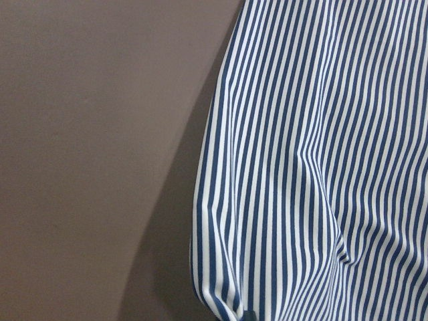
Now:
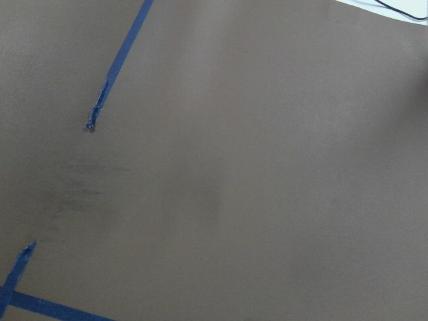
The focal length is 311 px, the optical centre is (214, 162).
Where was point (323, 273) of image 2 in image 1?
out of view
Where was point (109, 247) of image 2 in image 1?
out of view
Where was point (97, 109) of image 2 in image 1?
out of view
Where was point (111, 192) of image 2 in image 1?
out of view
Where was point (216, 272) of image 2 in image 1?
out of view
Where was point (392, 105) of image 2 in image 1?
out of view
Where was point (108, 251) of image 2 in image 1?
out of view
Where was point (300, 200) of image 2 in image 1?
out of view
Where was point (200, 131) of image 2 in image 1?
out of view
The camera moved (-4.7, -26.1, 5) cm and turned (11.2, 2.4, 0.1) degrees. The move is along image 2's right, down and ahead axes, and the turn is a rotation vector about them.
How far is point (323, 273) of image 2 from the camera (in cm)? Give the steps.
In image 1: out of view, so can't triangulate
Depth by eye: about 26.6 cm
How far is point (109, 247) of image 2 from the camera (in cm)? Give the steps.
In image 1: out of view, so can't triangulate
Depth by eye: about 25.5 cm
